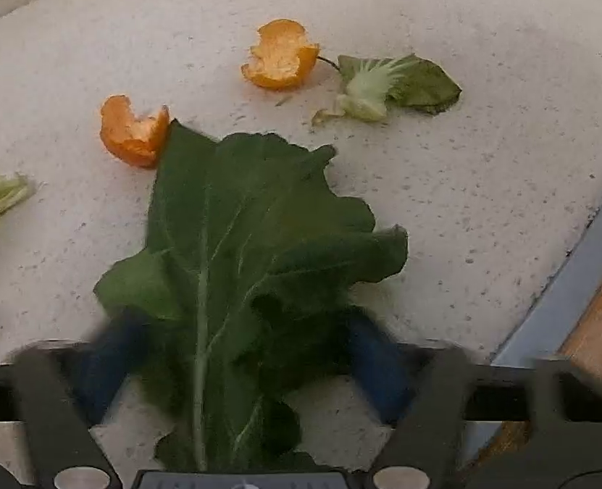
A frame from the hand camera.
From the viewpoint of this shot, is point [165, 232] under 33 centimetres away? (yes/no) yes
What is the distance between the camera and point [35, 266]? Roughly 20.4 centimetres.
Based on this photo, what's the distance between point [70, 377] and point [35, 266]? Close to 13.4 centimetres.
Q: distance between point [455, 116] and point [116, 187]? My estimate is 15.4 centimetres.
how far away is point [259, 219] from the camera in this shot It's about 15.0 centimetres away.
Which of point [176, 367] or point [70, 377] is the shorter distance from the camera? Point [70, 377], I think.
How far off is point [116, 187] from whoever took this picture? Its depth is about 22.7 centimetres.
